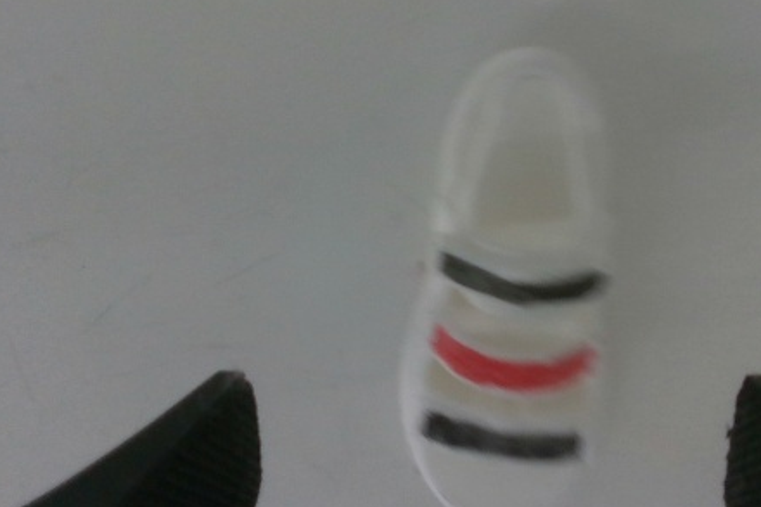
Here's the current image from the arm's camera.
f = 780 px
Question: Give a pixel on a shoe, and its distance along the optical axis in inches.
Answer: [507, 282], 8.2 inches

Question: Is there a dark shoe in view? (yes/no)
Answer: no

